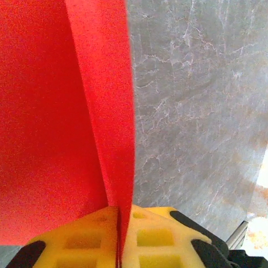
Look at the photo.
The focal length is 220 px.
Input: Does the end effector need a leftward or rightward shift to align with the red paper at column 28, row 112?
Output: left
Input: Would a 40 millimetres advance of the TCP along its approach vector fall short of the red paper at column 28, row 112? (Y/N)
Output: N
Input: wrist camera vertical offset from the gripper axis to the red paper at column 28, row 112
In millimetres, please.
Output: up 39 millimetres
